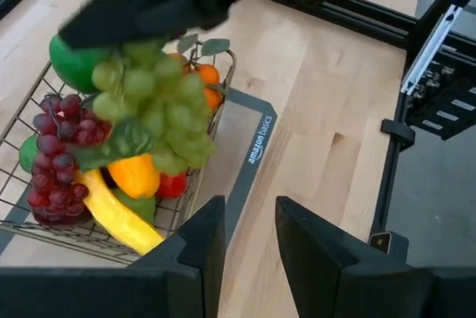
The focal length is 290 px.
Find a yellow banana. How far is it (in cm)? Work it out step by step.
Location: (131, 230)
Endpoints: (102, 225), (123, 205)
Size in pixels = √((123 − 102)² + (225 − 205)²) = 29 px
Real size ≈ 2.9 cm
Depth = focal length × real size / size in pixels = 290 × 2.9 / 29 = 29.0 cm
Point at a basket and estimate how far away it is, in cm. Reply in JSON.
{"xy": [86, 238], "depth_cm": 38.0}
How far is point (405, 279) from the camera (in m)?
0.040
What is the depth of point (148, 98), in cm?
18.8
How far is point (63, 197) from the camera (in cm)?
27.5
